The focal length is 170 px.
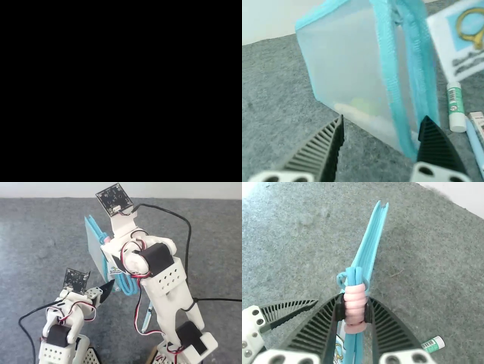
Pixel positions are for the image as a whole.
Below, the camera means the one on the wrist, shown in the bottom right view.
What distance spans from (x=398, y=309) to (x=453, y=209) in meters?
0.325

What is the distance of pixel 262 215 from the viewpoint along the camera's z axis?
0.454 m

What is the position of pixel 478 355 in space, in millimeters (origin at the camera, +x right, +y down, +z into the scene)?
(224, 163, 339)

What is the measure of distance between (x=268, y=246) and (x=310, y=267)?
0.397ft

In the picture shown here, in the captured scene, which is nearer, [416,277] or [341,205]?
[416,277]

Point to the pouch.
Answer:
(372, 239)

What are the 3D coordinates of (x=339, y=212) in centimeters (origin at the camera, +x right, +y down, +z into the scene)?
(-7.3, -16.3, 46.0)

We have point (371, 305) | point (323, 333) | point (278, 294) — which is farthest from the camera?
point (278, 294)

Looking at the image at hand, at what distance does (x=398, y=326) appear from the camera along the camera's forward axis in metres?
0.099

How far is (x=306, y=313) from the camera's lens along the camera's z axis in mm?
356

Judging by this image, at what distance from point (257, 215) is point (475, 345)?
60.3cm

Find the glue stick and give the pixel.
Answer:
[432,343]

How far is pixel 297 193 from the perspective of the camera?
48.6 cm

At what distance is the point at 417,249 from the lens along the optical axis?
425mm

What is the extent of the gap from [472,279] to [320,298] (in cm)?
35.2

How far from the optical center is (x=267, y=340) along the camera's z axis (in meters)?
0.338

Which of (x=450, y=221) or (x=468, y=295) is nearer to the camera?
(x=468, y=295)

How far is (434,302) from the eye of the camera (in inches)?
14.74

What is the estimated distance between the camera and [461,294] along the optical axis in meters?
0.383
